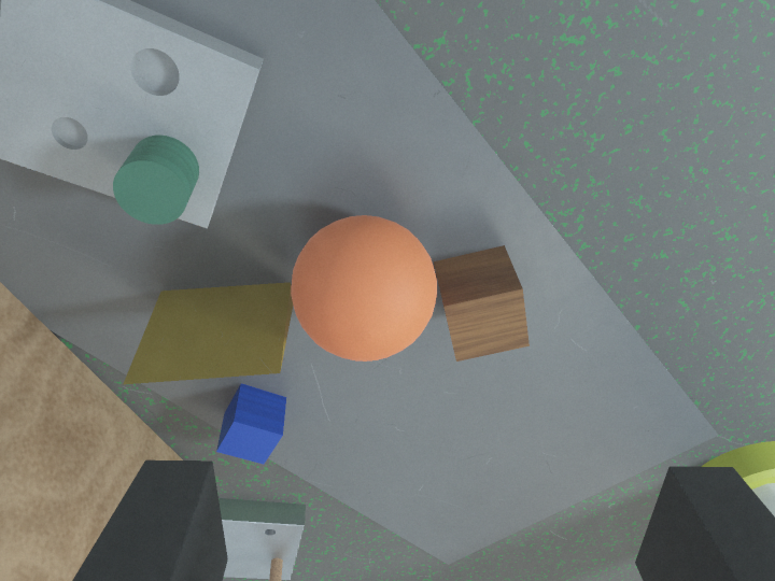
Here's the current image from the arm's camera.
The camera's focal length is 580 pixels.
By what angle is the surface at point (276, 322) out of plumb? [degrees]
0
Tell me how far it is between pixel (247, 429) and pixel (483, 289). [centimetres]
13
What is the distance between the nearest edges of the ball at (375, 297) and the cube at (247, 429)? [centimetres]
7
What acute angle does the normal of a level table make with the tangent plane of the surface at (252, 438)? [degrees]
90
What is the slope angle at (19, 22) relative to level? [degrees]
0
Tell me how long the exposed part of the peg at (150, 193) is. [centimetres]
2
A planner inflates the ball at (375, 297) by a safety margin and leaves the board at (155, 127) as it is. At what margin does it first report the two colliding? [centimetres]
4
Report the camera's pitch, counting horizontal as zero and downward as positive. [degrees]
53
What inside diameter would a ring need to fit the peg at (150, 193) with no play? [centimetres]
2
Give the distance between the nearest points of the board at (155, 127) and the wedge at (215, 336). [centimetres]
4
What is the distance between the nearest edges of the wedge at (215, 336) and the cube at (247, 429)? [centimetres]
5
